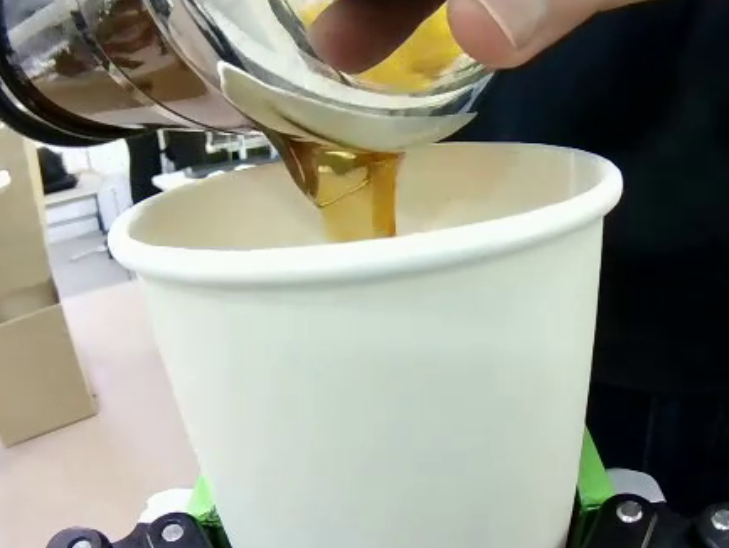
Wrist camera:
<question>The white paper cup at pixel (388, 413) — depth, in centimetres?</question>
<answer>7.2 cm</answer>
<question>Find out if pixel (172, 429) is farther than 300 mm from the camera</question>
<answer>yep</answer>
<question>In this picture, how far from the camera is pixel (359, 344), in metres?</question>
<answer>0.068 m</answer>
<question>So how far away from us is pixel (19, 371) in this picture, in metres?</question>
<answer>0.393 m</answer>
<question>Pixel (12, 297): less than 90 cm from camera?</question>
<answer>yep</answer>
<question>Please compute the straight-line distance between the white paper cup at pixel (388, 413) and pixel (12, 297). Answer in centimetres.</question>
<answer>50.1 cm</answer>
